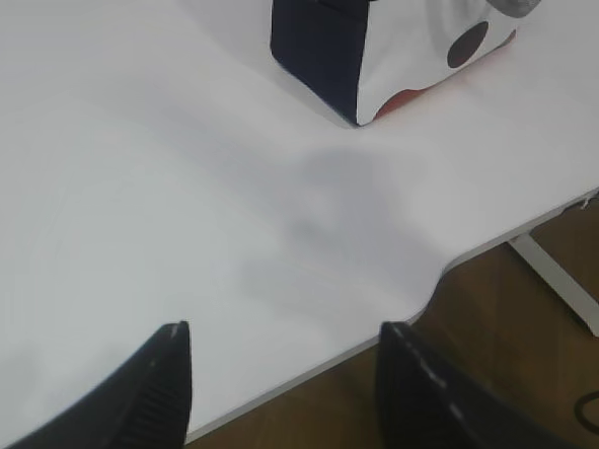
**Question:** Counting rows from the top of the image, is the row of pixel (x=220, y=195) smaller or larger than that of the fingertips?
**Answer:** Smaller

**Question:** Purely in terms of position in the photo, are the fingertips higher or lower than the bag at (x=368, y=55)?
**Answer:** Lower

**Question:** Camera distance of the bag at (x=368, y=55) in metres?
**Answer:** 0.410 meters

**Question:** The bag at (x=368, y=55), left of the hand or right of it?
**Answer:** Right

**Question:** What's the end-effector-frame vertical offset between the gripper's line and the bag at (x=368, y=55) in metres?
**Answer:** Up 0.062 meters

